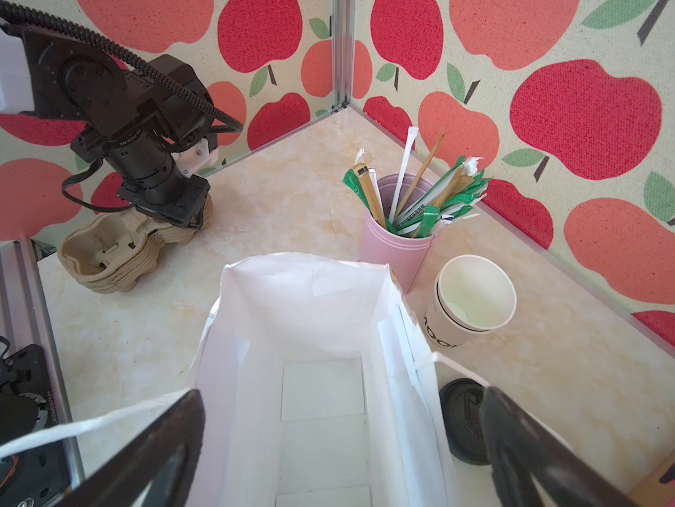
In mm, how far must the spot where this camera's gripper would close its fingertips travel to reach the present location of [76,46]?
311

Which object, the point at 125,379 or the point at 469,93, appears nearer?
the point at 125,379

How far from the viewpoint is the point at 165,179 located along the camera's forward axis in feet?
1.146

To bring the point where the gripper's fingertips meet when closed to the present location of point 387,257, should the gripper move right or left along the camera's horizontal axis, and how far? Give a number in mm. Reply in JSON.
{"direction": "right", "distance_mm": 65}

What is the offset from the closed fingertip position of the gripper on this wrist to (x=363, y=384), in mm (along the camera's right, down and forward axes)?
(37, 122, 303)

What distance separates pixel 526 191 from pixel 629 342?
0.263 meters

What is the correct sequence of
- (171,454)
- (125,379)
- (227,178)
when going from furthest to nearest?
(227,178), (125,379), (171,454)

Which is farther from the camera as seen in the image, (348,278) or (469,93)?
(469,93)

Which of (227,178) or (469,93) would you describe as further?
(227,178)

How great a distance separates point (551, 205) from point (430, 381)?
1.578 feet

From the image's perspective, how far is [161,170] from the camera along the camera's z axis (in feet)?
1.105

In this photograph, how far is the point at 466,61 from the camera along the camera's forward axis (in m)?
0.473

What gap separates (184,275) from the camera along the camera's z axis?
0.485 metres

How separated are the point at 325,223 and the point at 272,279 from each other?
33.0 centimetres

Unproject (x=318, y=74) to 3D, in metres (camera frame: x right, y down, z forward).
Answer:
(-0.046, -0.417, 0.688)

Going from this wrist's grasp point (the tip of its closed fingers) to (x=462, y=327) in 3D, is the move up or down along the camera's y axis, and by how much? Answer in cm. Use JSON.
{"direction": "down", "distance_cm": 3.2}

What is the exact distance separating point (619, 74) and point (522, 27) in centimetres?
14.0

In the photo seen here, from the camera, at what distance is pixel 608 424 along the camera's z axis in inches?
14.73

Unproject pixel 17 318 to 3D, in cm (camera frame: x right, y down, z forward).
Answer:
(-49.1, 9.2, 44.8)

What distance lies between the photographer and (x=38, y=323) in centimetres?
44.5

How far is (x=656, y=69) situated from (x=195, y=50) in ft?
2.175

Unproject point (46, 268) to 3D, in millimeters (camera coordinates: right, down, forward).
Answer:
(-493, 22, 491)

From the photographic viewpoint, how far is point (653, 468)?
1.153 feet

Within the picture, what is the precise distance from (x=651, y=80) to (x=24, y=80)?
0.618 meters

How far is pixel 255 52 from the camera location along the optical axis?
1.833 feet

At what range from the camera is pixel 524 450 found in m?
0.074

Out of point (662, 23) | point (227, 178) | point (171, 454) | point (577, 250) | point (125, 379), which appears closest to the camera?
point (171, 454)
